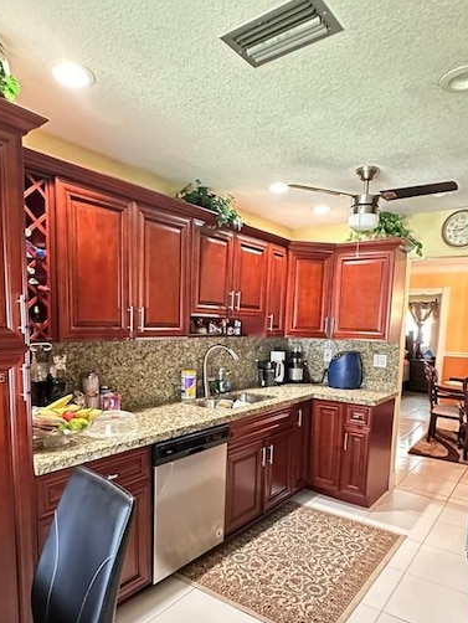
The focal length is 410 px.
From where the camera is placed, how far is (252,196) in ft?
11.8

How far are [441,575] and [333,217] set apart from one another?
3.12 metres

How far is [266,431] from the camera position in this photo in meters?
2.99

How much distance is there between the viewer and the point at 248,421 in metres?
2.80

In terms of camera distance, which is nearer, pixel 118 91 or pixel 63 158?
pixel 118 91

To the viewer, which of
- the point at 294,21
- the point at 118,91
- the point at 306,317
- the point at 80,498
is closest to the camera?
the point at 80,498

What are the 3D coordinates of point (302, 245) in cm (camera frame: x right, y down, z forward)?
(63, -55, 391)

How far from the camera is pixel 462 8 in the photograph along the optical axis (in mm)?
1479

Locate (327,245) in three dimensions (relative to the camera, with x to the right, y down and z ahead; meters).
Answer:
(0.85, -0.55, 3.90)

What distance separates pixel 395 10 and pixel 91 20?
1014 millimetres

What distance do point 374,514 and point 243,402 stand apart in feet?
4.71

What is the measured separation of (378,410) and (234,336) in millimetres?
1375

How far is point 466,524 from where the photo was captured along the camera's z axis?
304 centimetres

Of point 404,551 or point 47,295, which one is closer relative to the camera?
point 47,295

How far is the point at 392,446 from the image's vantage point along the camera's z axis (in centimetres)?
369

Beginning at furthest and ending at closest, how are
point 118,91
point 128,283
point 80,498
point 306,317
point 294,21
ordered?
point 306,317 → point 128,283 → point 118,91 → point 294,21 → point 80,498

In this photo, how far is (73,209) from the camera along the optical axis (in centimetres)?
228

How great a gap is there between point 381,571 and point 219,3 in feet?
9.63

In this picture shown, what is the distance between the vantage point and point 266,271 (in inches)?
145

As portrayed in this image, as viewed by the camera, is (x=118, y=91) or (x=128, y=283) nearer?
(x=118, y=91)

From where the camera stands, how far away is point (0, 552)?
1.46 m

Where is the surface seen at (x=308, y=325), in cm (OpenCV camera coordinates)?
(70, 18, 390)

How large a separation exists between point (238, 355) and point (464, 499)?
2.47m
